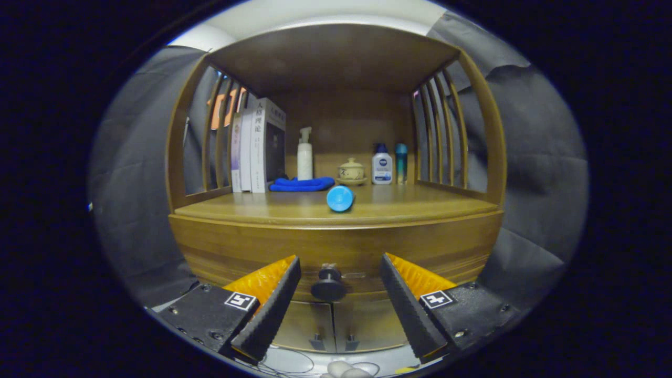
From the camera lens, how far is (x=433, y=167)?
0.407 metres

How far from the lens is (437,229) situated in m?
0.174

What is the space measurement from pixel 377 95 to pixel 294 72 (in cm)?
29.1

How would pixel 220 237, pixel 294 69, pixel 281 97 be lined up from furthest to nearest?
pixel 281 97 > pixel 294 69 > pixel 220 237

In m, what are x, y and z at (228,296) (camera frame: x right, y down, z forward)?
(-0.064, 0.068, 0.060)

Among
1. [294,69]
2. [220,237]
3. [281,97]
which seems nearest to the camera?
[220,237]

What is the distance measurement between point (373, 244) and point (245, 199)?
0.253 metres

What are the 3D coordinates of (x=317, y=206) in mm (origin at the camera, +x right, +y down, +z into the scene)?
(-33, 23, 241)

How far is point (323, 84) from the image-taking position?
42.5 centimetres

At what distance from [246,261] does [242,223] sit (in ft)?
0.201

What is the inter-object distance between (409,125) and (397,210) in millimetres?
438

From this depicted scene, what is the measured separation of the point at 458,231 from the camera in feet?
0.577

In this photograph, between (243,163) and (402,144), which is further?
(402,144)

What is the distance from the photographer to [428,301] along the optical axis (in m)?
0.062

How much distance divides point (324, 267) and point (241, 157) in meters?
0.345

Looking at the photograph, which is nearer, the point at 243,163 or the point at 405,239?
the point at 405,239

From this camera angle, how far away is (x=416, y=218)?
0.178 meters

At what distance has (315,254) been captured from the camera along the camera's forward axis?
0.178m

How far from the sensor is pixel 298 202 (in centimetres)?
26.3

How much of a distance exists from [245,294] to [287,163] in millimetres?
487

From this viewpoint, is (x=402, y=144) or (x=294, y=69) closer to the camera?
(x=294, y=69)

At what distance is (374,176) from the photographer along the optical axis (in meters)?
0.498

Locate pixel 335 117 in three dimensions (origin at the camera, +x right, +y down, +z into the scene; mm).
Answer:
(-16, -272, 493)
